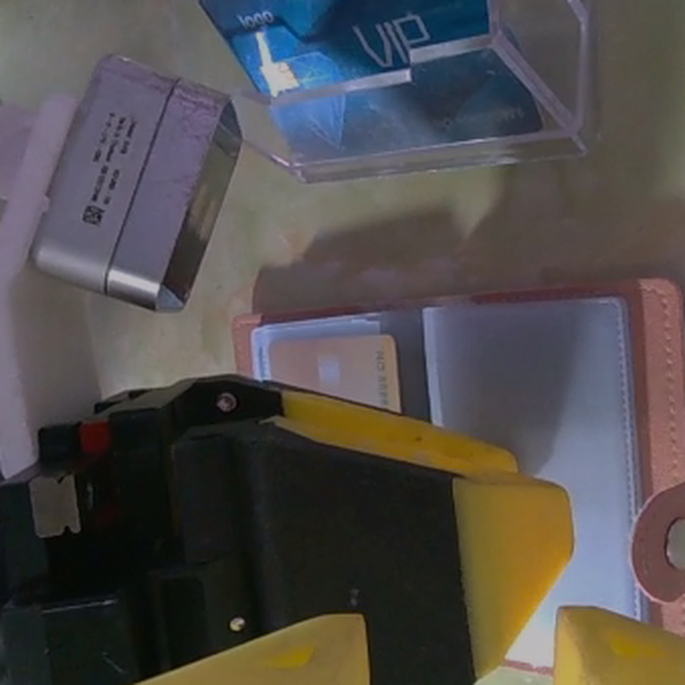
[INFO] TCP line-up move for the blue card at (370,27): 0.8 inches left, then 2.4 inches up.
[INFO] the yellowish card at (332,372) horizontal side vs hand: Left.
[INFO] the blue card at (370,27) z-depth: 7.7 inches.
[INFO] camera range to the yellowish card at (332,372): 9.5 inches.
